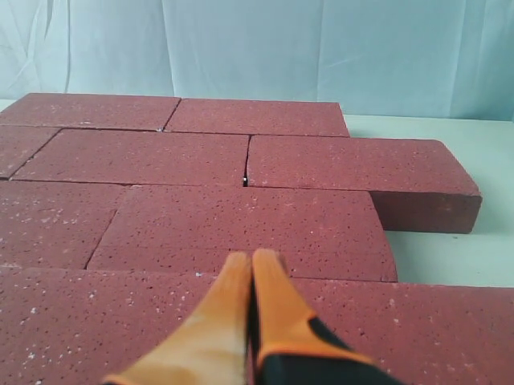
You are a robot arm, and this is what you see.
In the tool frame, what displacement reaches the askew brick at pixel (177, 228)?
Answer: 2.5 inches left, 3.5 inches down, 8.0 inches forward
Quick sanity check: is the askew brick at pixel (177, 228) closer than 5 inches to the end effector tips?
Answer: no
